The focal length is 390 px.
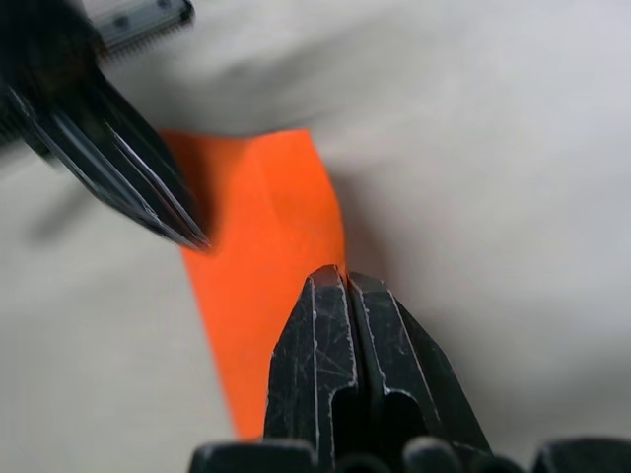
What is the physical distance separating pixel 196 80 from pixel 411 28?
0.328ft

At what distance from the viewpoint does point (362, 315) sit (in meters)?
0.072

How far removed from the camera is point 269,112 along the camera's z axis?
0.165m

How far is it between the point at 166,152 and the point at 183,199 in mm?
19

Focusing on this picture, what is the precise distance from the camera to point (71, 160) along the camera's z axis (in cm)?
13.0

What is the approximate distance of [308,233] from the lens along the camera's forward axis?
4.57 inches

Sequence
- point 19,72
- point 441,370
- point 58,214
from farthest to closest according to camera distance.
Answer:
1. point 58,214
2. point 19,72
3. point 441,370

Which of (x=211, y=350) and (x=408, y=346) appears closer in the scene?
(x=408, y=346)

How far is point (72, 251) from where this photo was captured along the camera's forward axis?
0.477 ft

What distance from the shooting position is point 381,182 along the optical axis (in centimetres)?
14.4

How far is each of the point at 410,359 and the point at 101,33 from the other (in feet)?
0.478

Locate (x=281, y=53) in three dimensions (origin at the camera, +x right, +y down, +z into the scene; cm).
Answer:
(-1.6, -8.3, 17.8)

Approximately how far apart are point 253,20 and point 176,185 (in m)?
0.101

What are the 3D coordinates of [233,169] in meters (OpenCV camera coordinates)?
(-0.029, -0.023, 0.136)

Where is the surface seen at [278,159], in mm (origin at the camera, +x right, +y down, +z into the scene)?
(-12, -25, 129)

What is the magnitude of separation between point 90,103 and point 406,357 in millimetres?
132

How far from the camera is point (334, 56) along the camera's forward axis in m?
0.174

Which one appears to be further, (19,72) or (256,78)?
(256,78)

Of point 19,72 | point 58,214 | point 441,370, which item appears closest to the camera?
point 441,370

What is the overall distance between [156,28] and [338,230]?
0.108m

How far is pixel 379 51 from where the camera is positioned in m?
0.171

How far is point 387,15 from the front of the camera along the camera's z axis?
0.585 ft

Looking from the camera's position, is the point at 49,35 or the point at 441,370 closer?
the point at 441,370
